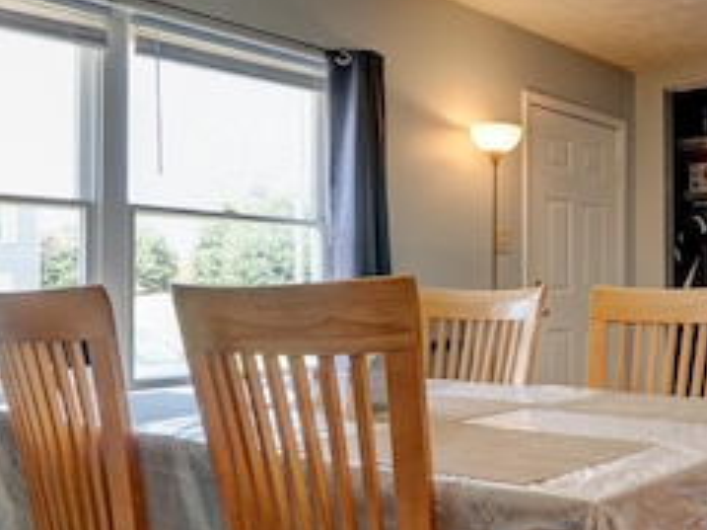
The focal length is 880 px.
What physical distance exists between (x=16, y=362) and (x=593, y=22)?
3705mm

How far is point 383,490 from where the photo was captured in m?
1.24

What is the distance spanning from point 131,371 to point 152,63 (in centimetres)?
112

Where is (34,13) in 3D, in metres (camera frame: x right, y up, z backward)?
(-0.96, 0.80, -3.20)

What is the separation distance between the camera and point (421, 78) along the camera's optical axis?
169 inches

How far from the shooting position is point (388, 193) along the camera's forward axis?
4134 mm

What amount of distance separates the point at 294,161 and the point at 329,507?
2839 millimetres

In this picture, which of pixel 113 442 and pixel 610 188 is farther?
pixel 610 188

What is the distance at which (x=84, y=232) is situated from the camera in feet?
11.0

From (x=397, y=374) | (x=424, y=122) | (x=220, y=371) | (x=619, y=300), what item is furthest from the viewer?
(x=424, y=122)

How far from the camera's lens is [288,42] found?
379cm

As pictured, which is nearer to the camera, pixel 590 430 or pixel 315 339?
pixel 315 339

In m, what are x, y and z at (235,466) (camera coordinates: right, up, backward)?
(-0.15, -0.29, -1.35)

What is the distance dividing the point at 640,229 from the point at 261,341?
4.74 metres

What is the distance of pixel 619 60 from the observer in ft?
17.5

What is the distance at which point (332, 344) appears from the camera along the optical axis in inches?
45.6

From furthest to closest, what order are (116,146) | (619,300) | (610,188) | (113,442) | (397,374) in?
(610,188)
(116,146)
(619,300)
(113,442)
(397,374)

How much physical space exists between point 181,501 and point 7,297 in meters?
0.47

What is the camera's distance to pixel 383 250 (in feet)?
12.6

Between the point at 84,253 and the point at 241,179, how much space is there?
697mm

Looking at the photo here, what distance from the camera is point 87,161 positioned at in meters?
3.36

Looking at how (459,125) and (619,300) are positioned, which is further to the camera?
(459,125)

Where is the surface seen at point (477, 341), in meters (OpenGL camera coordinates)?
(0.37, -0.23, -2.55)
